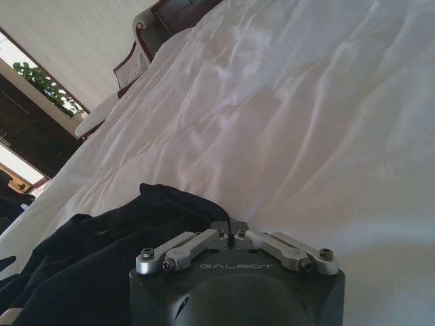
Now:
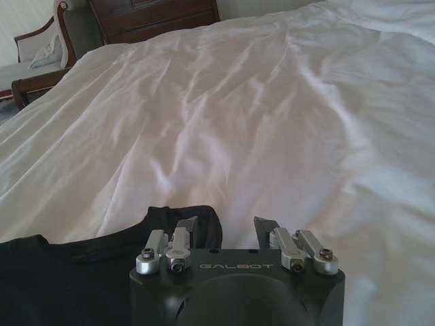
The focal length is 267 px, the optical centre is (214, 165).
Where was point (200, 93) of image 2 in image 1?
[248, 18]
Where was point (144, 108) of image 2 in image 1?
[206, 47]
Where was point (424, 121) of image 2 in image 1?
out of view
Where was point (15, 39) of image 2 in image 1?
[114, 70]
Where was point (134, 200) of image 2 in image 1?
[204, 90]
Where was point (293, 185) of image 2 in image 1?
[322, 26]
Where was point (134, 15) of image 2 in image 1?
[194, 11]
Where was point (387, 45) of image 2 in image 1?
out of view
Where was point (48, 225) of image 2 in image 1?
[153, 128]
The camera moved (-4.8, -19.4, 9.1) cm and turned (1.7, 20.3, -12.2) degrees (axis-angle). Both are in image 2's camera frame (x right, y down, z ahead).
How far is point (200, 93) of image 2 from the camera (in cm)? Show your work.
In image 1: (248, 18)
Lens distortion: small
With the camera's turn undone = (248, 18) rotated by (-1.7, -20.3, 12.2) degrees = (183, 29)
Parallax in y = 29 - 93 = -64 px
Pixels from centre = 29 - 165 = -136 px
Depth = (focal length · move down - pixels from centre · move ahead) / parallax = (267 · (-19.4) - (-136) · 9.1) / (-64) = (-5179.8 - (-1237.6)) / (-64) = -3942.2 / (-64) = 61.6 cm
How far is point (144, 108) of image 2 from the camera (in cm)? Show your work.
In image 1: (206, 47)
Lens distortion: small
With the camera's turn undone = (206, 47) rotated by (-1.7, -20.3, 12.2) degrees = (134, 40)
Parallax in y = 40 - 108 = -68 px
Pixels from centre = 40 - 165 = -125 px
Depth = (focal length · move down - pixels from centre · move ahead) / parallax = (267 · (-19.4) - (-125) · 9.1) / (-68) = (-5179.8 - (-1137.5)) / (-68) = -4042.3 / (-68) = 59.4 cm
